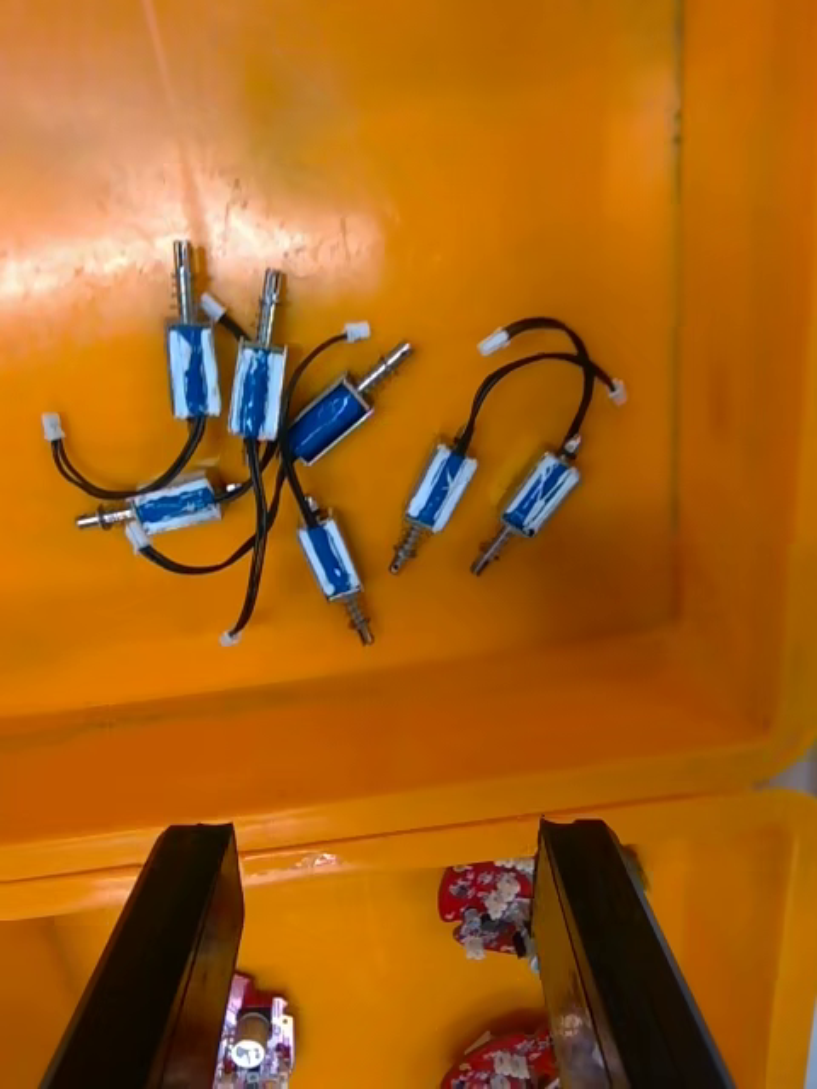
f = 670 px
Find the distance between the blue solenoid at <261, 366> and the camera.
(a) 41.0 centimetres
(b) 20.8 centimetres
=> b
